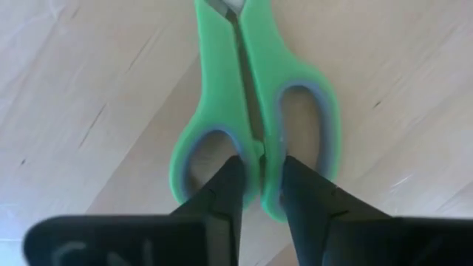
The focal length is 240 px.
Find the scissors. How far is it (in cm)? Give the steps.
Location: (279, 72)
Opposite edges: (248, 204), (275, 24)
Size in pixels = sqrt((275 - 248)^2 + (204 - 24)^2) = 182 px
True size: about 7.8 cm
Depth = focal length * true size / size in pixels = 240 * 7.8 / 182 = 10.3 cm
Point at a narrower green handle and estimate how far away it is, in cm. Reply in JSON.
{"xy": [220, 114], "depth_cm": 9.8}
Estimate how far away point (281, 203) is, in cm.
11.2
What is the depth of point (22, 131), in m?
0.101
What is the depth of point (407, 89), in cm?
10.4
